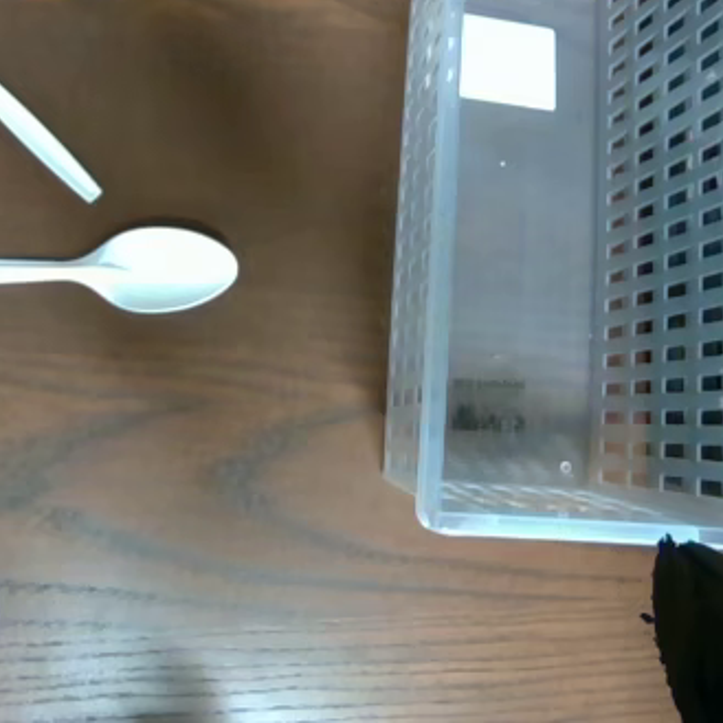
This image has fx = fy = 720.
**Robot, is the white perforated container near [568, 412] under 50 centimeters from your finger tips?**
yes

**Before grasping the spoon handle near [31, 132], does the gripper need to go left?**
yes

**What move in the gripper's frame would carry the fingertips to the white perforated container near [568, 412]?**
It's 12.3 centimeters to the right, 11.5 centimeters down and 22.1 centimeters forward in the gripper's frame.

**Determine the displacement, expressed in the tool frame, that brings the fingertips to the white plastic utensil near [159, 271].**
The fingertips will meet the white plastic utensil near [159, 271] after a gripper-frame move of 6.6 centimeters to the left, 4.2 centimeters down and 21.7 centimeters forward.

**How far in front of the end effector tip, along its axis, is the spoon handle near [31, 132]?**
24.5 centimeters.

